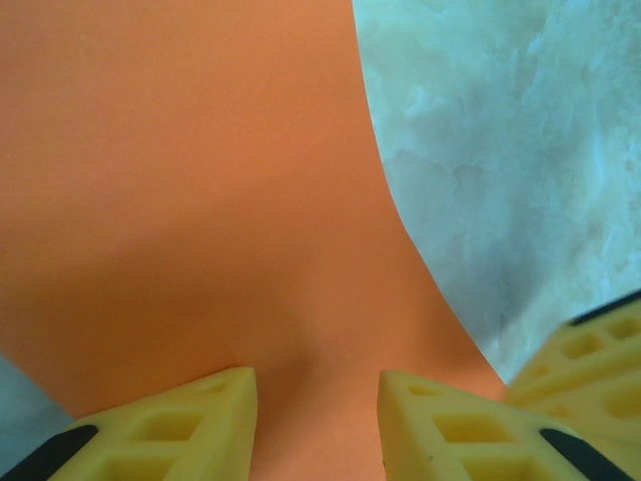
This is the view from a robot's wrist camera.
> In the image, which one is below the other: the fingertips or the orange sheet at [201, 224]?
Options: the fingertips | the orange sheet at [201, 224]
the fingertips
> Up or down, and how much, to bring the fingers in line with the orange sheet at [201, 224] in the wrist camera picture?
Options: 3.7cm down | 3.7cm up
3.7cm up
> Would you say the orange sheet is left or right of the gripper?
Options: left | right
left
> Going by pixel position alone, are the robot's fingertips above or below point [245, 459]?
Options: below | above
above
